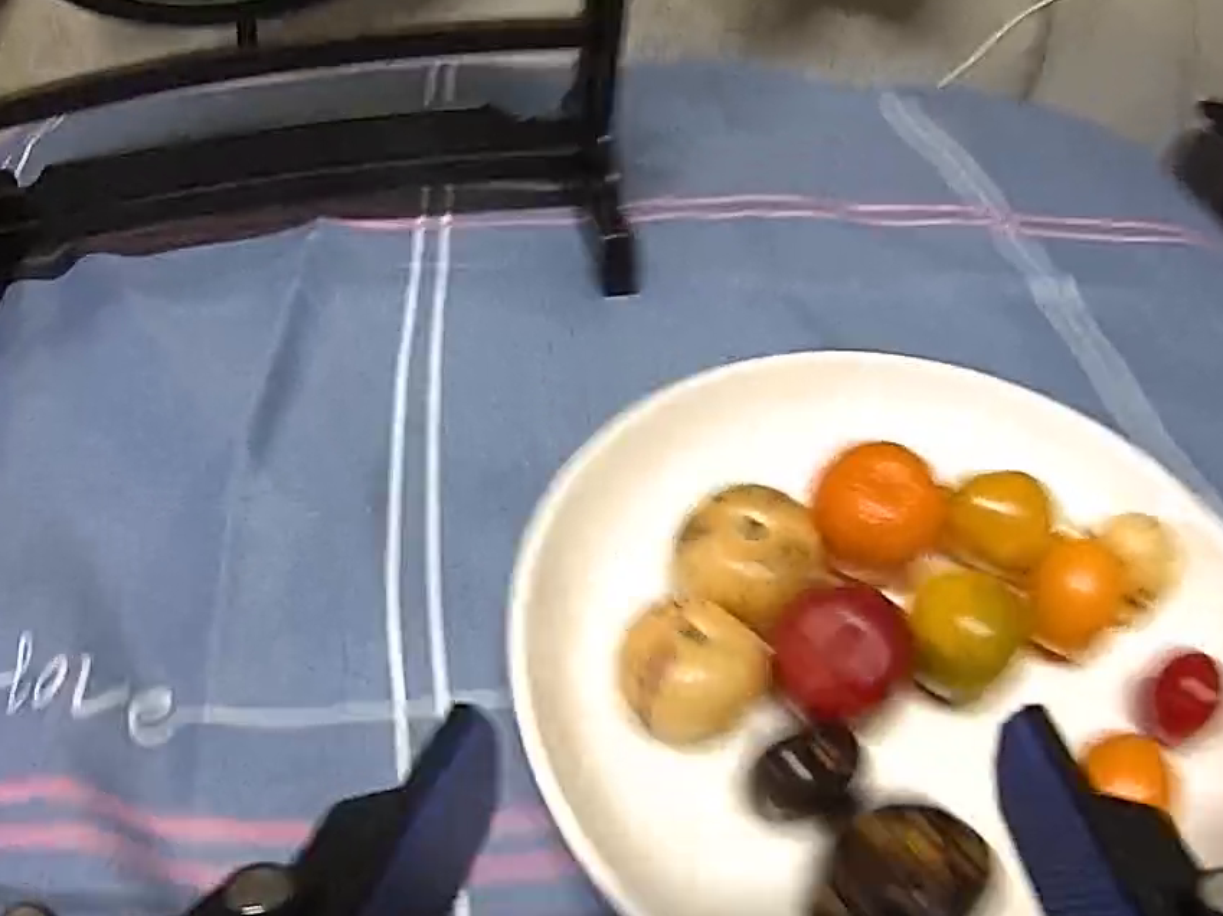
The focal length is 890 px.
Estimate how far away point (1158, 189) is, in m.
0.566
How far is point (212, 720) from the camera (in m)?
0.221
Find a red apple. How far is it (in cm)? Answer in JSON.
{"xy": [843, 647], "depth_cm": 22.7}
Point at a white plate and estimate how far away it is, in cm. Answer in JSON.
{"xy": [667, 834], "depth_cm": 21.4}
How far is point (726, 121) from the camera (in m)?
0.523
